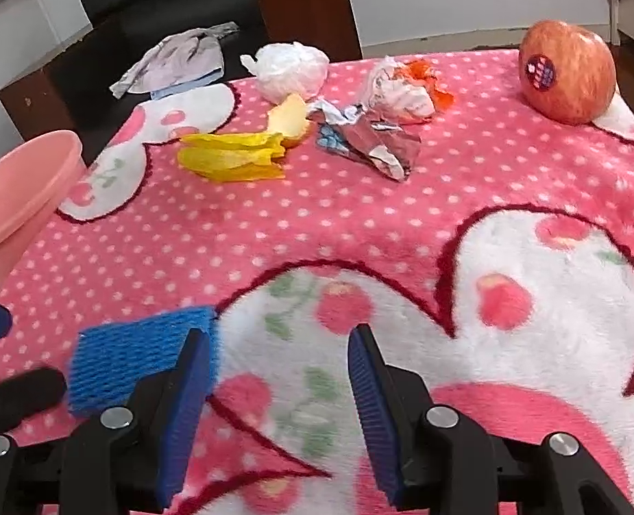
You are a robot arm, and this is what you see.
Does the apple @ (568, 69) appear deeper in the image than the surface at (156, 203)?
no

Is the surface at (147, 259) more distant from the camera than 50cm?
no

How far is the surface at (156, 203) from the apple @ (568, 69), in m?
0.331m

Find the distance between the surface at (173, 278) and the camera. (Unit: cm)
Roughly 25.9cm from the viewpoint.

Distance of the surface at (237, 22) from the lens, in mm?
1139mm.

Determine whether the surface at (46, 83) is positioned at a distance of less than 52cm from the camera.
no

